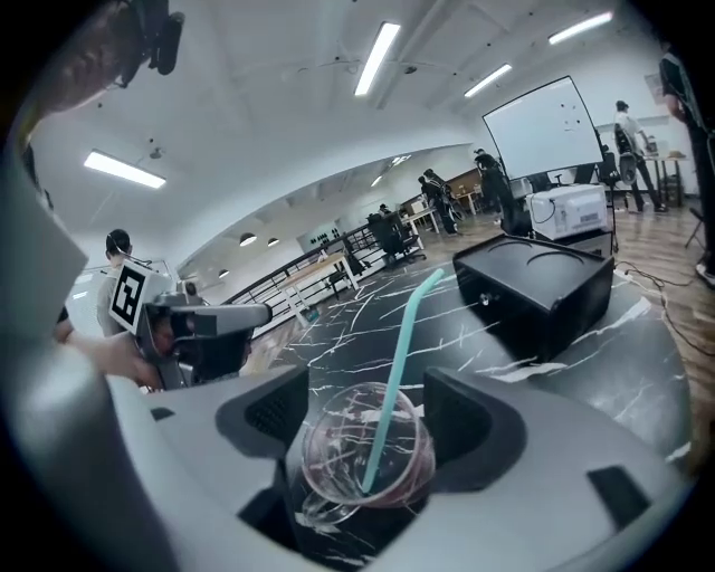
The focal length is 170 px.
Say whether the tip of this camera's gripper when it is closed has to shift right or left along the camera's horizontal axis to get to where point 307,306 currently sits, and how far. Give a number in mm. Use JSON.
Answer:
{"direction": "left", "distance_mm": 1027}

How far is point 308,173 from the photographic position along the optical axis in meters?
2.716

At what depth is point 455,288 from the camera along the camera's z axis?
35.6 centimetres

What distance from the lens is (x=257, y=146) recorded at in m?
2.355

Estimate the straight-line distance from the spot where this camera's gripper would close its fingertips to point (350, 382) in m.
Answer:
0.184

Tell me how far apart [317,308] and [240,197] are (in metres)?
2.534

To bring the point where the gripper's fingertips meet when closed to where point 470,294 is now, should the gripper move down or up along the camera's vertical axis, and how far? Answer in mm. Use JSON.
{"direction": "up", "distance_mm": 31}

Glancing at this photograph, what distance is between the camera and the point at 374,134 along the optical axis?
290.5cm

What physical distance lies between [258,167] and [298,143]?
0.886 metres

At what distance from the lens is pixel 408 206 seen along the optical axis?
15.782 ft

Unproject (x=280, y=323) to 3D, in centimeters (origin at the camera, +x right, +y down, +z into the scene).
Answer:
(-169.8, 82.3, 318.6)

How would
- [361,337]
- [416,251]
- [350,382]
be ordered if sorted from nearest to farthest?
[350,382], [361,337], [416,251]

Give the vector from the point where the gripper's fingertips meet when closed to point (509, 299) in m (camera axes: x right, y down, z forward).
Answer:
(0.197, -0.031, 0.071)

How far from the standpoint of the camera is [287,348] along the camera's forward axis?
1.520ft

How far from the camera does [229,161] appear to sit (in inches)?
88.95

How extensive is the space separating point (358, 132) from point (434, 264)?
3.844 m

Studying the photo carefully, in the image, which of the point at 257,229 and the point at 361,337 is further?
the point at 257,229

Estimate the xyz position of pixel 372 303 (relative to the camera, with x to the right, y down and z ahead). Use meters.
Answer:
(0.026, 0.059, 0.492)

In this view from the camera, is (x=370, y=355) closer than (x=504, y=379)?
No

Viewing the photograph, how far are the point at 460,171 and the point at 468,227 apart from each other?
228.4 centimetres

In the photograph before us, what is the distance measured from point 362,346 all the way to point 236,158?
3999 millimetres

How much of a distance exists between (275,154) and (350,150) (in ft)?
4.773

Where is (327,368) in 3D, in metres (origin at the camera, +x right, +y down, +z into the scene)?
(-0.071, 0.169, 0.309)

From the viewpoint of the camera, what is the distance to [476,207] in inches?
182.51

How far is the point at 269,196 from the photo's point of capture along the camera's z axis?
2598 mm

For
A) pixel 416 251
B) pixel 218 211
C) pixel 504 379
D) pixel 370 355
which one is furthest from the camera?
pixel 416 251

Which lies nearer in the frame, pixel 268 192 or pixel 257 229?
pixel 268 192
